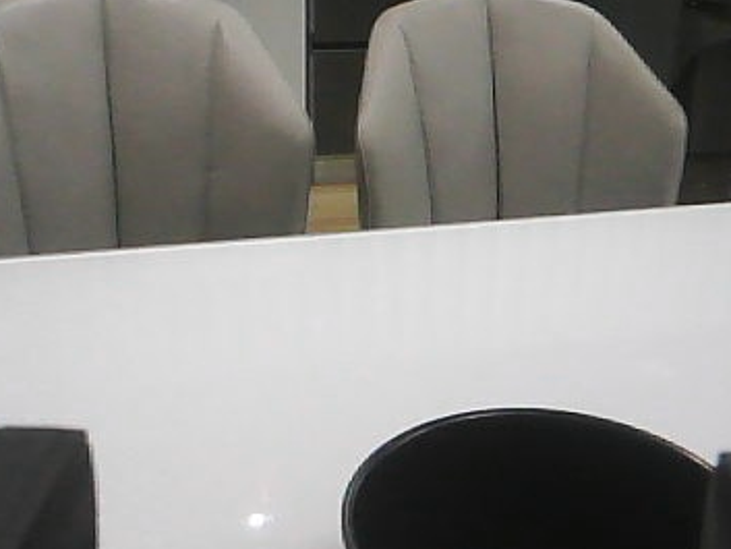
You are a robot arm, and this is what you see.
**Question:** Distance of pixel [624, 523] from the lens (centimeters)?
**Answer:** ~48.8 cm

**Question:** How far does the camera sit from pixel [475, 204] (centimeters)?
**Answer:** ~139.4 cm

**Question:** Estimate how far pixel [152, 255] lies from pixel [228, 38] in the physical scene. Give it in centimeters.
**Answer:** ~47.7 cm

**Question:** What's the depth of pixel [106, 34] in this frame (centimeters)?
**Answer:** ~127.4 cm

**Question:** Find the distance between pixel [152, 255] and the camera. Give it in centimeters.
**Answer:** ~89.1 cm

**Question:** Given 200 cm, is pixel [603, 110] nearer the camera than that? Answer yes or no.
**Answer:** Yes

